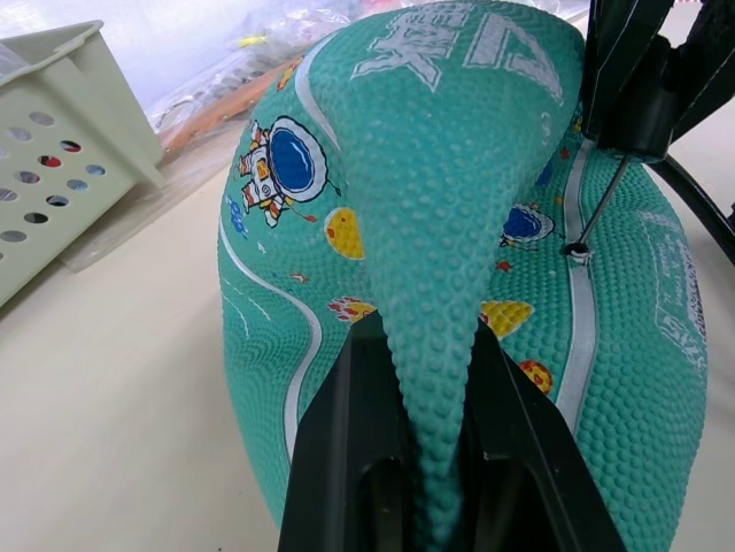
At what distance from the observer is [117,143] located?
0.347m

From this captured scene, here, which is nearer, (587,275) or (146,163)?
(587,275)

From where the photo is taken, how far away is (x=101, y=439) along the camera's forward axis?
0.217m

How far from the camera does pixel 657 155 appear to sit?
0.365ft

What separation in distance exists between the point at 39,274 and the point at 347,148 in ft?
1.156

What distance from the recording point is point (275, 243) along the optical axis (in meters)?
0.123

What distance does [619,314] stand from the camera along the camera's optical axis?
10.4 centimetres

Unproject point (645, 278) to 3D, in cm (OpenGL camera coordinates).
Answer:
(7.0, 0.0, -11.2)

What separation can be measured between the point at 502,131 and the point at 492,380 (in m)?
0.041

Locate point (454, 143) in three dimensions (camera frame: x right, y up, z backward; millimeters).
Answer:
(14, 21, -72)

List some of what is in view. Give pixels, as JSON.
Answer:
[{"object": "thin needle", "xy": [605, 200]}]

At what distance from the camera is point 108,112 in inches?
13.22

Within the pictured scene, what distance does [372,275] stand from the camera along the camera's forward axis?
7.0cm

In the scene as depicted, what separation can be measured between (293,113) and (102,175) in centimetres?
30.7

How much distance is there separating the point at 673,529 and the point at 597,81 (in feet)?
0.322

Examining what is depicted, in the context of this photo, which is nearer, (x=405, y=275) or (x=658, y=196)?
(x=405, y=275)

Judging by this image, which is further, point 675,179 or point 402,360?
point 675,179

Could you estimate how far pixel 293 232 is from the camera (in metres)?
0.118
